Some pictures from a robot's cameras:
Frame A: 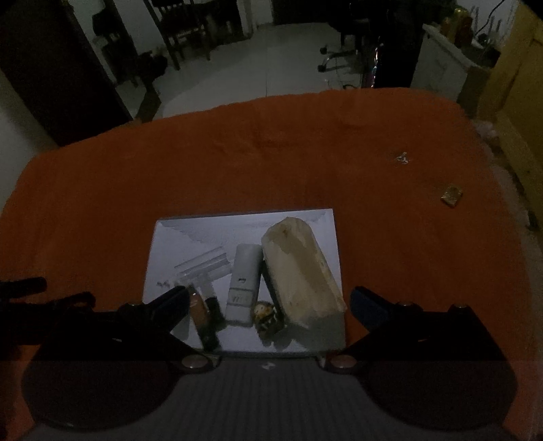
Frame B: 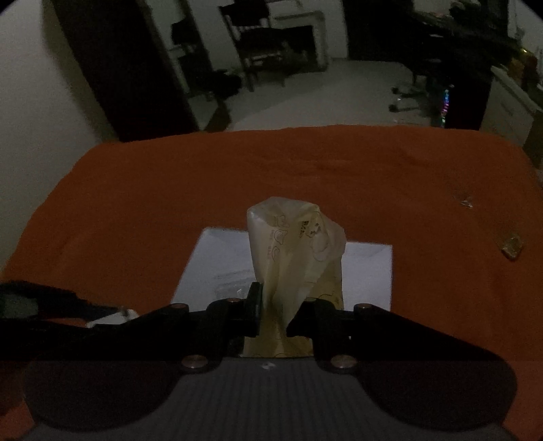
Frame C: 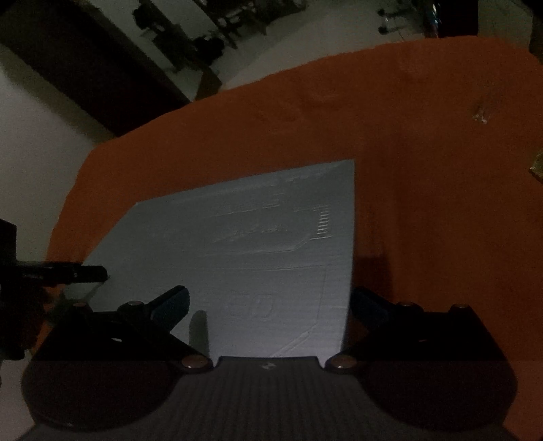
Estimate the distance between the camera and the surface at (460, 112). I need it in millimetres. 306
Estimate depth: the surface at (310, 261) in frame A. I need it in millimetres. 356
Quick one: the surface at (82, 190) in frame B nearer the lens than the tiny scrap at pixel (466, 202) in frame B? No.
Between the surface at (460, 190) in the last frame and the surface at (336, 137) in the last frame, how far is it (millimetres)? 230
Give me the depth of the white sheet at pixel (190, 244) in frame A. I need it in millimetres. 476
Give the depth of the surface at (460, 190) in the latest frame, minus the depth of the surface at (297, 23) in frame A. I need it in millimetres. -1830
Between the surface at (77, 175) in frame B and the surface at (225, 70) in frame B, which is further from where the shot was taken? surface at (225, 70) in frame B
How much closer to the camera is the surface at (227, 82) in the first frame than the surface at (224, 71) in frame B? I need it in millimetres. 588
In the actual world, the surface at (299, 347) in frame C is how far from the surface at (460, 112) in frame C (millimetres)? 457
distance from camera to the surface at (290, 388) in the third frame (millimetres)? 47
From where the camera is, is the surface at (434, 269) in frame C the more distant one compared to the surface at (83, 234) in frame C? No.
